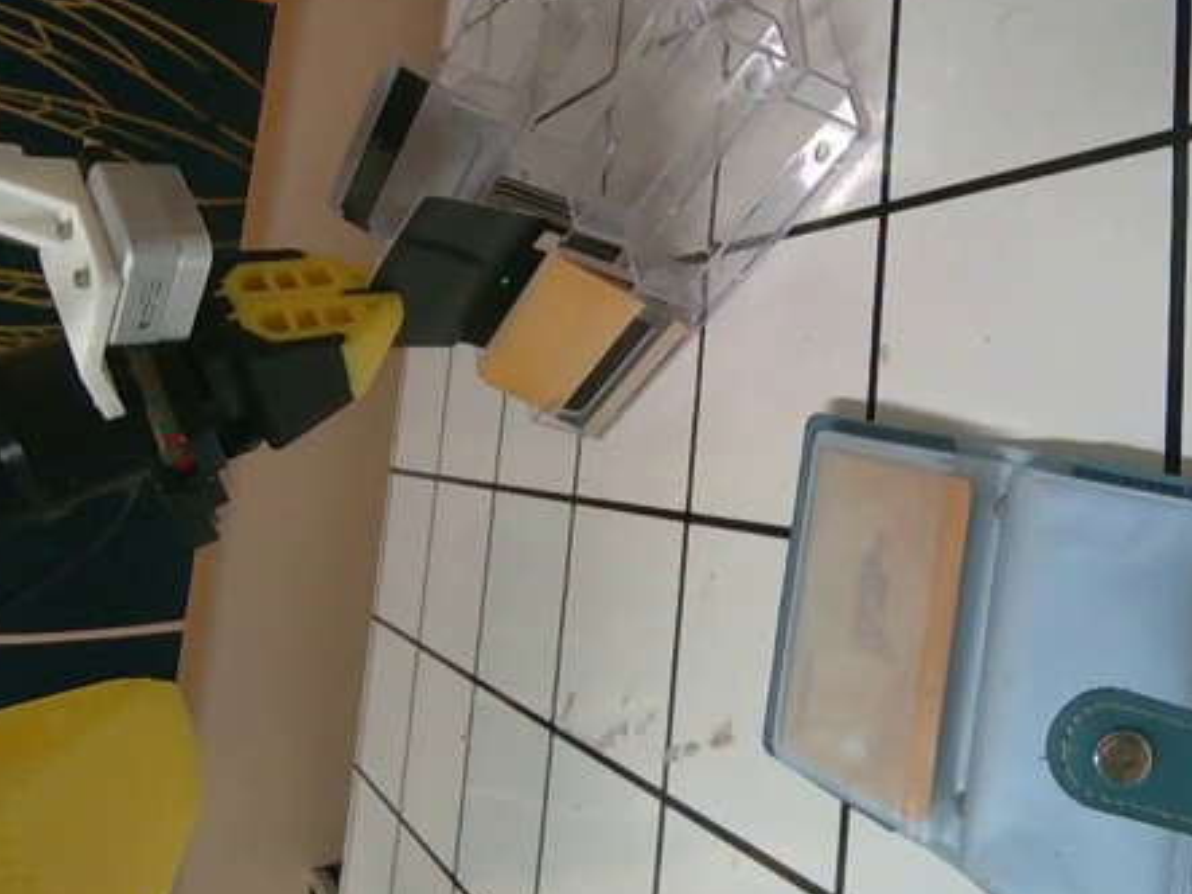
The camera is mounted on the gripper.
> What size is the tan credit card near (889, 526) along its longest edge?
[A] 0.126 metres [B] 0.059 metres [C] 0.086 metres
[C] 0.086 metres
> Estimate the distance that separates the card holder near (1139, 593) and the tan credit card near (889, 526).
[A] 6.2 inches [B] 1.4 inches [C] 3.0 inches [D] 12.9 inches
[C] 3.0 inches
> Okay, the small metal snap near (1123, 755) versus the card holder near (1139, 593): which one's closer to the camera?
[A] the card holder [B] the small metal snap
[B] the small metal snap
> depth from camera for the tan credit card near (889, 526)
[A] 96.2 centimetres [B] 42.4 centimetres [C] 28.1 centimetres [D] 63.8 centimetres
[C] 28.1 centimetres
